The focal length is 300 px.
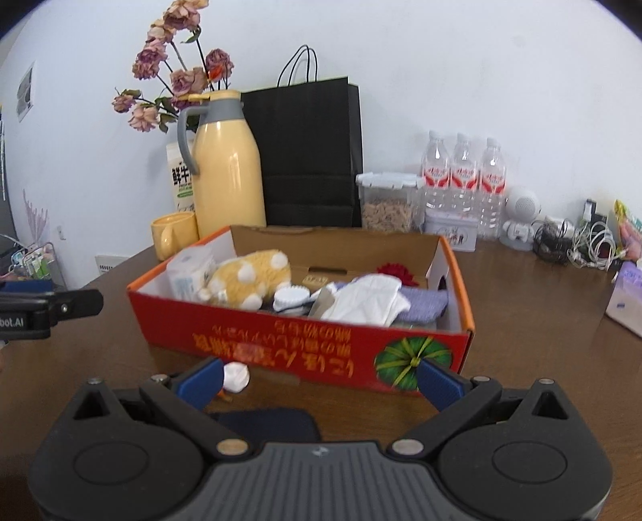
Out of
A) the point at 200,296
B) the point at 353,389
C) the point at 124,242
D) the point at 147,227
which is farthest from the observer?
the point at 124,242

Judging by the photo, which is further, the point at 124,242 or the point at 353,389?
the point at 124,242

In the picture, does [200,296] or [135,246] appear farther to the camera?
[135,246]

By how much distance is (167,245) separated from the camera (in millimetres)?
476

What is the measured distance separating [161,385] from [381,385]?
18.9cm

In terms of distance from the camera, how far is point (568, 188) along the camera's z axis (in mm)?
491

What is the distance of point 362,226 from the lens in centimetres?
58.5

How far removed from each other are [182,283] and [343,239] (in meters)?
0.230

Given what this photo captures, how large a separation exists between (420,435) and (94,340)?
1.332 feet

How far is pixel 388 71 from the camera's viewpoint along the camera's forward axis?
518 mm

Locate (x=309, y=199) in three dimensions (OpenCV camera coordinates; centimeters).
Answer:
(-2.7, -18.6, 60.0)

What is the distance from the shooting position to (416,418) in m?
0.212

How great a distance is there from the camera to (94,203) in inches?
38.59

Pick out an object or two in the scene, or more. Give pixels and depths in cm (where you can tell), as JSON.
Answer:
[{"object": "red flower", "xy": [395, 271]}, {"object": "snack jar", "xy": [387, 202], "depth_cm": 53.2}, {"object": "black paper bag", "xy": [309, 152], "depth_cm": 55.6}, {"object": "yellow thermos jug", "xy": [227, 168], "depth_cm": 48.0}, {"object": "yellow plush toy", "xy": [249, 277], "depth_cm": 29.0}, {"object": "white cap", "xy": [291, 299], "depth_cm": 30.5}]

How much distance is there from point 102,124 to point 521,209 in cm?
138.8

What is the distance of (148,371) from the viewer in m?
0.263

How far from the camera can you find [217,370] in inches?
4.70

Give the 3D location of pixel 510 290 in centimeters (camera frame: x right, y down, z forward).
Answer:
(28.1, 0.2, 38.2)
